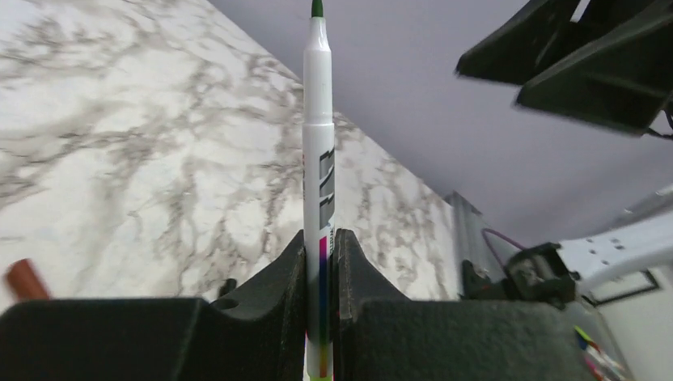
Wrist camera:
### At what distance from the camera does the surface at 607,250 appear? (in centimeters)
Looks like 44 centimeters.

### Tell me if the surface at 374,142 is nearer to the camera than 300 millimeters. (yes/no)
No

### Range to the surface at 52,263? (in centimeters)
Close to 24 centimeters.

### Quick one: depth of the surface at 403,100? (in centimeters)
Depth: 70 centimeters.

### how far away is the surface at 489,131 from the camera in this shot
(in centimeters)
Close to 69 centimeters.

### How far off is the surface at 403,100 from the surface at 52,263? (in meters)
Approximately 0.61 meters.

